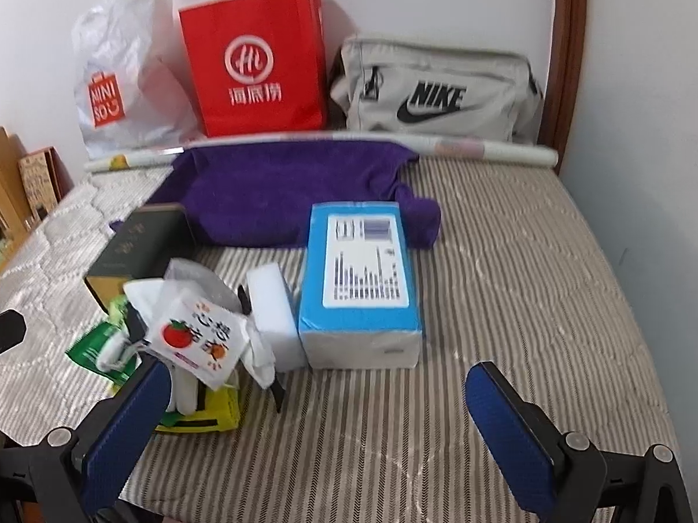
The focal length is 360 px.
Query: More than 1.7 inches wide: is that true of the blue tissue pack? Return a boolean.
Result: True
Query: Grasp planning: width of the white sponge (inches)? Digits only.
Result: 1.2
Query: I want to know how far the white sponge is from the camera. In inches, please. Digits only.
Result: 10.7
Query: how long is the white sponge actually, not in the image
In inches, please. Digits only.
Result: 3.6
